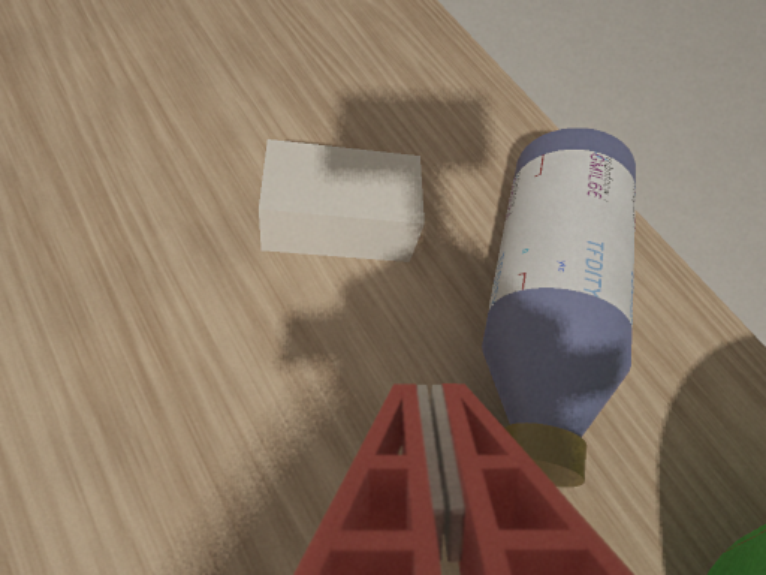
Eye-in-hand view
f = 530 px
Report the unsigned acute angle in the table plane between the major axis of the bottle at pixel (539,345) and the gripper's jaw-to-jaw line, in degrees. 74
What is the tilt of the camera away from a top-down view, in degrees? 31
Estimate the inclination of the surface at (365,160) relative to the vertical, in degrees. 90
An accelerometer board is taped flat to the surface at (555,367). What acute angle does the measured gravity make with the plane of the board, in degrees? 57
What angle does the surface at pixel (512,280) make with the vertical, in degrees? 26
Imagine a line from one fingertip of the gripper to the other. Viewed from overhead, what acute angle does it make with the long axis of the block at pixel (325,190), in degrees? 0
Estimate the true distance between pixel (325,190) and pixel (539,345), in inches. 4
